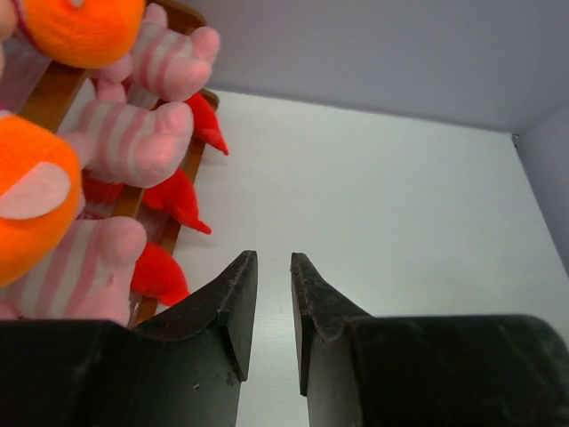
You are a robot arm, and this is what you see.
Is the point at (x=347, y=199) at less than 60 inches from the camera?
yes

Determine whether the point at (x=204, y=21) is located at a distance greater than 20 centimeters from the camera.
yes

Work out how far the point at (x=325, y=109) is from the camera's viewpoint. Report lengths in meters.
0.697

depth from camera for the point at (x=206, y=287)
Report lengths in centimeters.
10.1

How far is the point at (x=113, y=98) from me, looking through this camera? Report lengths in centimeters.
32.1

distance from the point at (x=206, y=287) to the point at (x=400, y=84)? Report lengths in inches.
26.6

